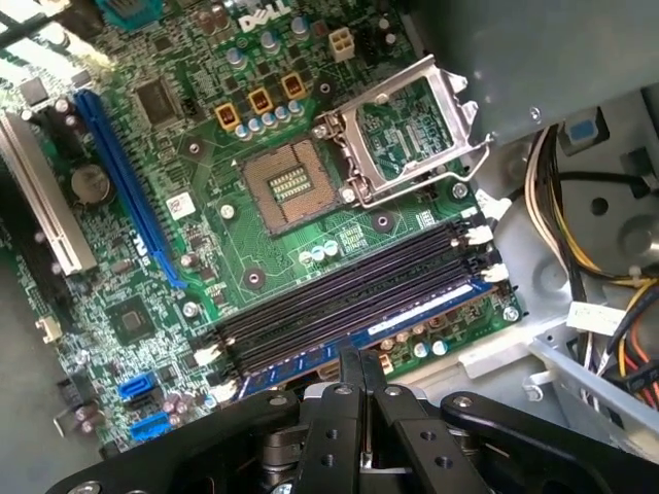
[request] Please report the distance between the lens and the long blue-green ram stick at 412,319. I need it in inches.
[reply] 7.5 in, roughly.
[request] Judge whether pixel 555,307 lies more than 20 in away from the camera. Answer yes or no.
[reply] No
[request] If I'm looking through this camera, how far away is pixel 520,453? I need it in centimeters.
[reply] Roughly 9.2 cm from the viewpoint.
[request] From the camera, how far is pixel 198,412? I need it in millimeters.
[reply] I'd estimate 227 mm.
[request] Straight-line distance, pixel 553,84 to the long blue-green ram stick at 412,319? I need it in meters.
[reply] Around 0.110 m.
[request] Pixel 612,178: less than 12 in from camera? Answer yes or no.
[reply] Yes
